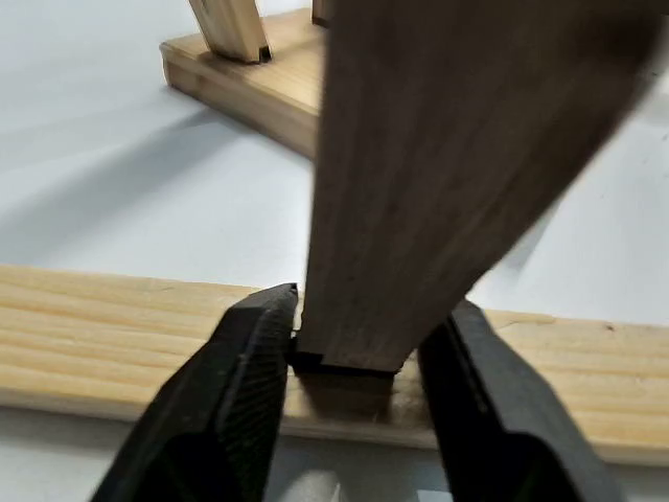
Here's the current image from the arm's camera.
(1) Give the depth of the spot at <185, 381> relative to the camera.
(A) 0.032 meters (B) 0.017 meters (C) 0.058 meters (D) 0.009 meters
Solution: (C)
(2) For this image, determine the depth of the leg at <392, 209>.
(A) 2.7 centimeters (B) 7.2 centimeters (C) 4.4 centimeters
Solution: (C)
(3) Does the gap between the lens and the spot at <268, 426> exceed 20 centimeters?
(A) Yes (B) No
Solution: (B)
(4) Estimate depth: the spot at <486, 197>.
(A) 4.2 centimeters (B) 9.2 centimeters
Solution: (A)
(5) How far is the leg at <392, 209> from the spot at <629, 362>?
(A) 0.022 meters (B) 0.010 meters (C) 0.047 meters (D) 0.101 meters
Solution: (D)
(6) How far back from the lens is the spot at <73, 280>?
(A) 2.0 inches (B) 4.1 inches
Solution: (B)
